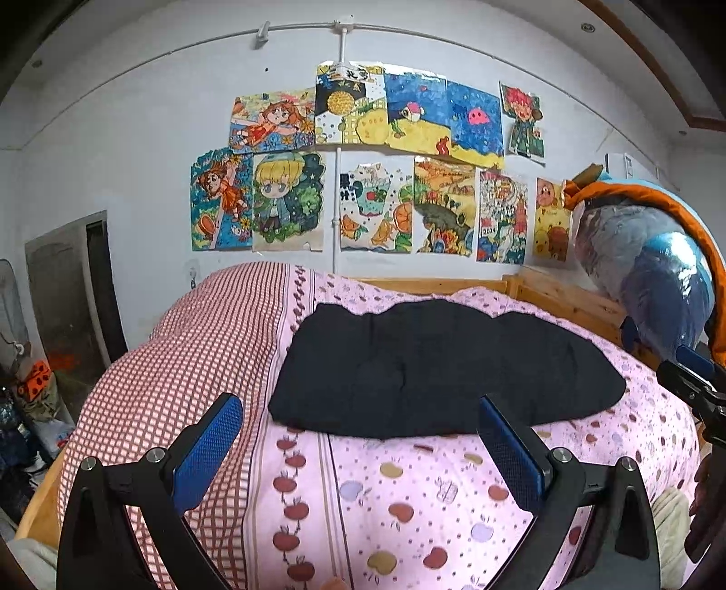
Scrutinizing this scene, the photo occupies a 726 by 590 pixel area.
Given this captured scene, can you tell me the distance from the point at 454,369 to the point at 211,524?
28.7 centimetres

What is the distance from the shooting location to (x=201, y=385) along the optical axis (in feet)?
0.94

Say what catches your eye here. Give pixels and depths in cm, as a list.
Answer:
- black garment (436, 368): 30.2 cm

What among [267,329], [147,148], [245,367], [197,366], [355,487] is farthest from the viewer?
[147,148]

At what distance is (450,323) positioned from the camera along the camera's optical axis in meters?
0.39

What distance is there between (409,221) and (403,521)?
94.5 cm

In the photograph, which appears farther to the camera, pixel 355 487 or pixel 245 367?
pixel 245 367

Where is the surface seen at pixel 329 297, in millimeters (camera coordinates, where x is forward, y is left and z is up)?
(659, 69, 43)

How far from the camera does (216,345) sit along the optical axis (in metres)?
0.36

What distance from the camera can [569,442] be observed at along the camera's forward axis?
0.24 metres

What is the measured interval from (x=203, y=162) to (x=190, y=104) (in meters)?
0.28

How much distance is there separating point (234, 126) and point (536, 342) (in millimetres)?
1085

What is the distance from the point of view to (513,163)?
912mm

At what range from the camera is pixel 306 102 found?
760 millimetres

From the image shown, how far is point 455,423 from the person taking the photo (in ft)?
0.89

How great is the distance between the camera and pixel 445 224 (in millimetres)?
977

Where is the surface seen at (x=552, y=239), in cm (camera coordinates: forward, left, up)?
(104.7, -90.6, 35.5)

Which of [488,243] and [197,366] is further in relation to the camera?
[488,243]
